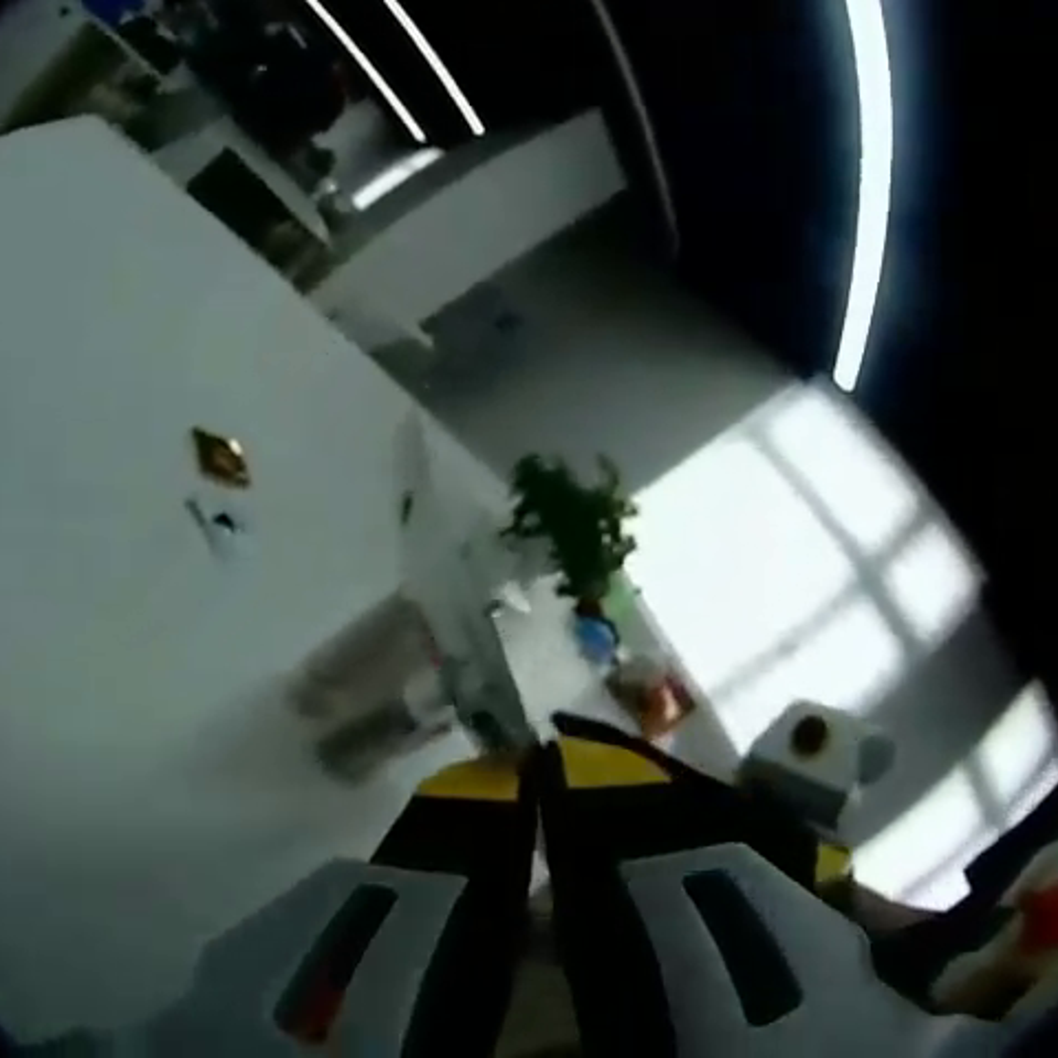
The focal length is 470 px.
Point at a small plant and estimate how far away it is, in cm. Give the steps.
Pixel: (565, 512)
Opposite edges: (519, 461), (623, 566)
Apparent size = √((623 - 519)² + (566 - 461)²) = 148 px
Physical size ≈ 36.2 cm
Depth = focal length · physical size / apparent size = 470 · 36.2 / 148 = 115.0 cm
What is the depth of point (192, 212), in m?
0.578
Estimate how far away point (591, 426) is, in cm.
289.1
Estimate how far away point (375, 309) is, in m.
1.115
